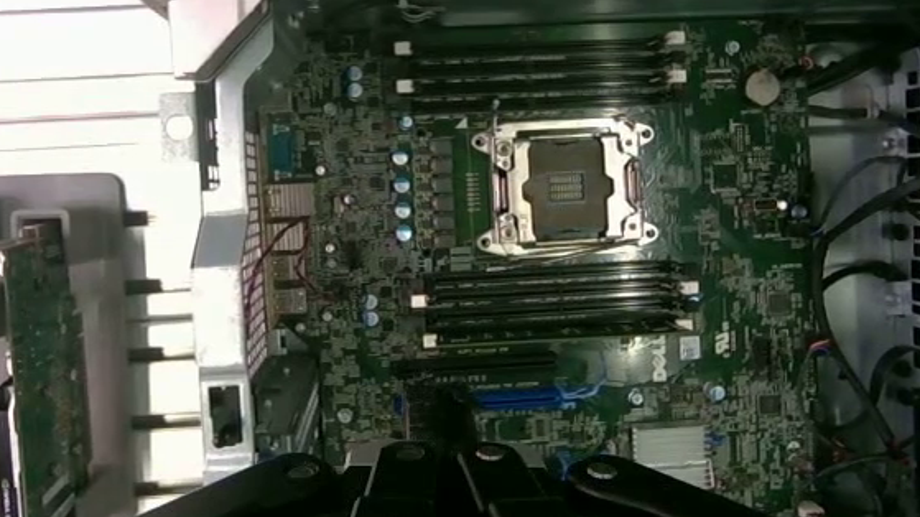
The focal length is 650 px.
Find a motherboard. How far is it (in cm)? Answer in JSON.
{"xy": [547, 223], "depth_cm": 35.8}
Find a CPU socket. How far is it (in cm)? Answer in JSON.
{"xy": [565, 173], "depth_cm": 35.8}
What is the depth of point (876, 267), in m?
0.377
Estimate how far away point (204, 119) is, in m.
0.223
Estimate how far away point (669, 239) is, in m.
0.364
